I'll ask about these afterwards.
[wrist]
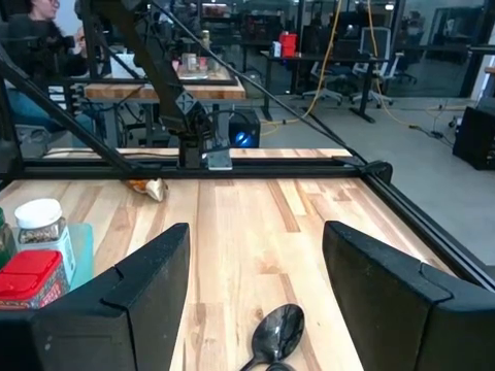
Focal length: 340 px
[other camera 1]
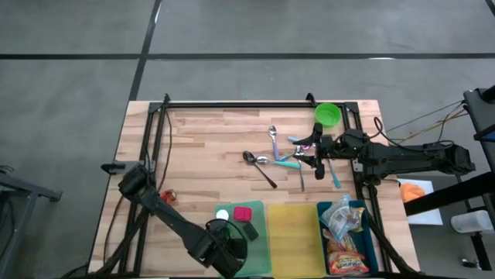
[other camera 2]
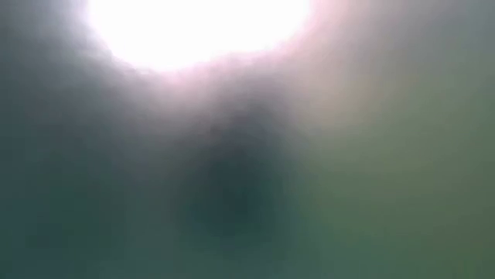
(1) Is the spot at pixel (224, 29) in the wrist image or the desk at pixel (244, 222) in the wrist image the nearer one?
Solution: The desk at pixel (244, 222) in the wrist image is closer to the camera.
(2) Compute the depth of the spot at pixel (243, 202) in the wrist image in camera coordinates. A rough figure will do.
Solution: Approximately 63cm.
